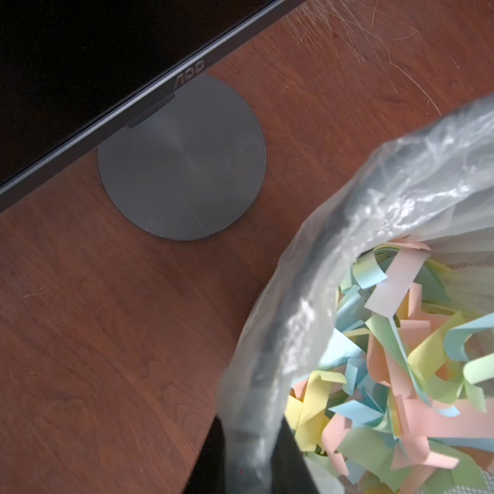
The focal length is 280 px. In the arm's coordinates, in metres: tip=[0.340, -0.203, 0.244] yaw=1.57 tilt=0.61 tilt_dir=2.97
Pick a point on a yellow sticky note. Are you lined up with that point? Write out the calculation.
Yellow sticky note: at (297, 405)
Where the gripper would land if lowered vertically: (253, 406)
Offset right in the image ≈ 0.043 m
Offset up in the image ≈ -0.039 m
Image right, in the arm's axes = (cos(yaw), sin(yaw)) = (cos(1.57), sin(1.57)) = (0.001, 1.000)
Image up, in the arm's axes = (-sin(yaw), cos(yaw)) = (-1.000, 0.001)
Move = offset right × image right + offset up × image up = 0.043 × (0.001, 1.000) + (-0.039) × (-1.000, 0.001) = (0.039, 0.043) m
New position = tip + move = (0.340, -0.203) + (0.039, 0.043) = (0.379, -0.160) m
Length of the move = √(0.039² + 0.043²) = 0.058 m
Lined up (within 0.02 m)? 0.058 ≥ 0.02, so no
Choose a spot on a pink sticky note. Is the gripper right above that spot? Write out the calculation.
Pink sticky note: at (385, 301)
Where the gripper would land if lowered vertically: (253, 406)
Offset right in the image ≈ 0.105 m
Offset up in the image ≈ 0.029 m
Image right, in the arm's axes = (cos(yaw), sin(yaw)) = (cos(1.57), sin(1.57)) = (0.001, 1.000)
Image up, in the arm's axes = (-sin(yaw), cos(yaw)) = (-1.000, 0.001)
Move = offset right × image right + offset up × image up = 0.105 × (0.001, 1.000) + 0.029 × (-1.000, 0.001) = (-0.029, 0.105) m
New position = tip + move = (0.340, -0.203) + (-0.029, 0.105) = (0.311, -0.098) m
Length of the move = √((-0.029)² + 0.105²) = 0.109 m
Lined up (within 0.02 m)? 0.109 ≥ 0.02, so no
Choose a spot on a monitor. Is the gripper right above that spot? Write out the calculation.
Monitor: at (0, 86)
Where the gripper would land if lowered vertically: (253, 406)
Offset right in the image ≈ -0.108 m
Offset up in the image ≈ 0.119 m
Image right, in the arm's axes = (cos(yaw), sin(yaw)) = (cos(1.57), sin(1.57)) = (0.001, 1.000)
Image up, in the arm's axes = (-sin(yaw), cos(yaw)) = (-1.000, 0.001)
Move = offset right × image right + offset up × image up = -0.108 × (0.001, 1.000) + 0.119 × (-1.000, 0.001) = (-0.119, -0.108) m
New position = tip + move = (0.340, -0.203) + (-0.119, -0.108) = (0.221, -0.311) m
Length of the move = √((-0.119)² + (-0.108)²) = 0.161 m
Lined up (within 0.02 m)? 0.161 ≥ 0.02, so no
